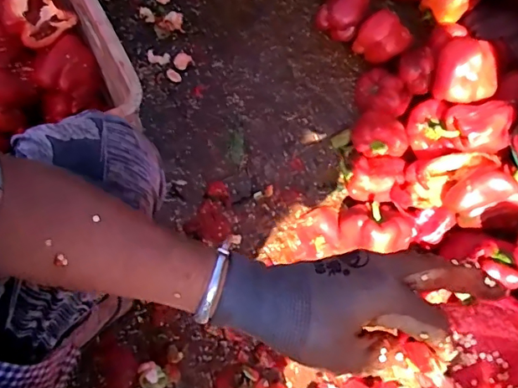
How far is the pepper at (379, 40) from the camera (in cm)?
89.2
